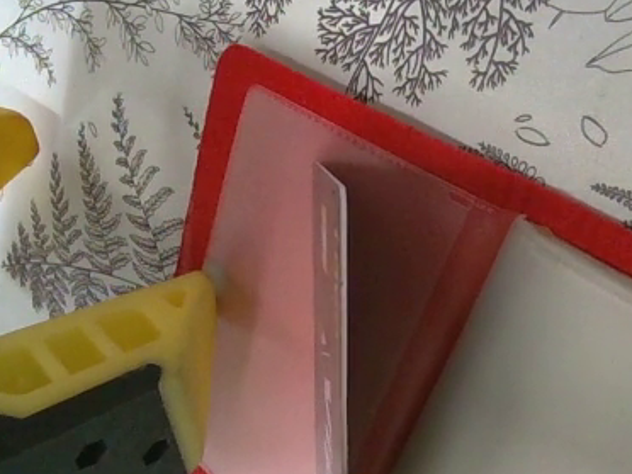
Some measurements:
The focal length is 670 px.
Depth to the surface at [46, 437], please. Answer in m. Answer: 0.104 m
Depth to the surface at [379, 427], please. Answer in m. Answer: 0.132 m
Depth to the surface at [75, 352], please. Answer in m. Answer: 0.123 m
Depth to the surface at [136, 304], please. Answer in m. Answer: 0.136 m
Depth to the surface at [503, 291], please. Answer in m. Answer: 0.117 m
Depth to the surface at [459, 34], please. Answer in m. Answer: 0.120 m
